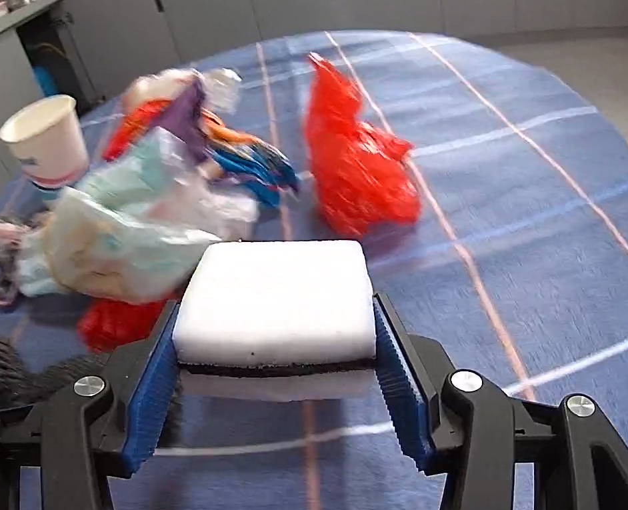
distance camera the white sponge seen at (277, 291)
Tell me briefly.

Roughly 0.122 meters.

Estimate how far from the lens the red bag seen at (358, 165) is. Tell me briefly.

It's about 0.210 meters away.

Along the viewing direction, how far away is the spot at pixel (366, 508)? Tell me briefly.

Estimated at 0.128 meters.

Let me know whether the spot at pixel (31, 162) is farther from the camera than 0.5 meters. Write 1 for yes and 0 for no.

0

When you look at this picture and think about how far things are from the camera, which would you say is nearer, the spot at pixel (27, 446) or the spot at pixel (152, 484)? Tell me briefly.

The closer one is the spot at pixel (27, 446).

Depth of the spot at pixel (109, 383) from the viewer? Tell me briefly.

Somewhere near 0.077 meters.

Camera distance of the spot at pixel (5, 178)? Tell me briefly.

Depth: 0.997 meters.

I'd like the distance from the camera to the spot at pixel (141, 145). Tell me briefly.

It's 0.172 meters away.

